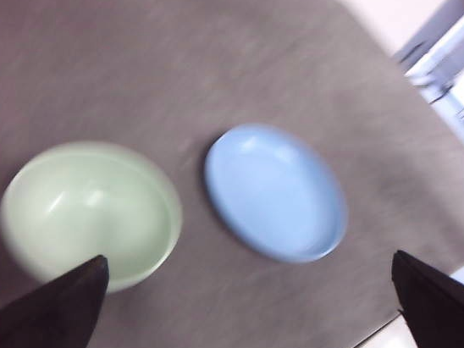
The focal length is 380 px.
**Question:** Which of the green bowl at (86, 200) and the blue plate at (274, 191) is at the front, depth-wise?
**Answer:** the green bowl

**Question:** Quick check: the blue plate at (274, 191) wider than 11 inches?
**Answer:** no

